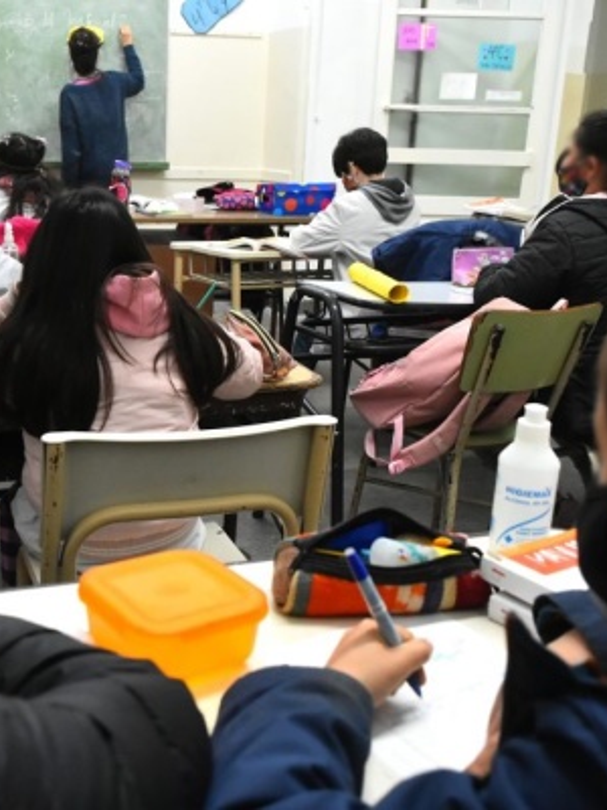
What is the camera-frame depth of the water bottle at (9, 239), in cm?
342.8
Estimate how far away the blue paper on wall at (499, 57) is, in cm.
593.0
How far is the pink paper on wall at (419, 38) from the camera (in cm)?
585.2
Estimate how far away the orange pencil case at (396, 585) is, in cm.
109.2
